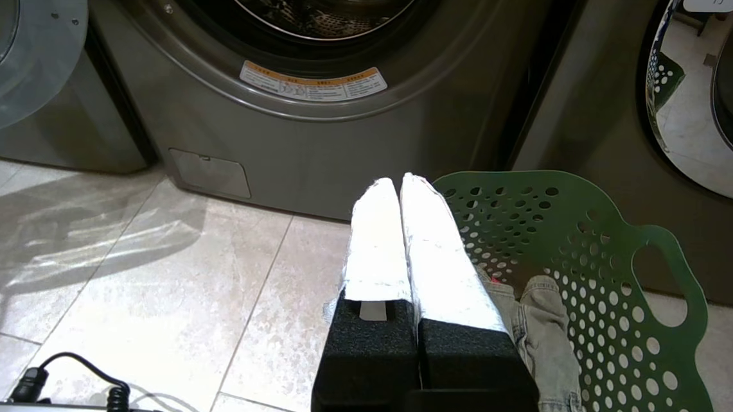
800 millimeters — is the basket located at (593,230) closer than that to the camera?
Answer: Yep
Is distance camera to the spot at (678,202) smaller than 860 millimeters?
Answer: Yep
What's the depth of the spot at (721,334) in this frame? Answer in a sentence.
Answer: The spot at (721,334) sits 812 millimeters from the camera.
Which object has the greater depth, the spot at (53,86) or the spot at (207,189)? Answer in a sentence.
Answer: Of the two, the spot at (53,86) and the spot at (207,189), the farther is the spot at (207,189).
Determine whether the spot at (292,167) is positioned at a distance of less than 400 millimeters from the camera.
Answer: Nope
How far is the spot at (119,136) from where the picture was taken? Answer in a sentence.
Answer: From where the picture was taken, the spot at (119,136) is about 894 millimeters away.
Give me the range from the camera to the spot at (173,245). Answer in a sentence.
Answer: The depth at the spot at (173,245) is 883 millimeters.
